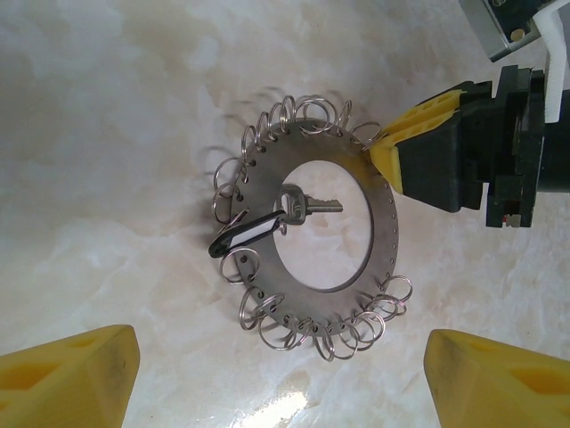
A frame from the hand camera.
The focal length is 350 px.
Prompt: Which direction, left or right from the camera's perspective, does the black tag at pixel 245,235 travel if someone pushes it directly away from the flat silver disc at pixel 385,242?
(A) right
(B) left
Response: B

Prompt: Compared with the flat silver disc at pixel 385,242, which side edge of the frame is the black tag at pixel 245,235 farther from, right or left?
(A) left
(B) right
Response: B

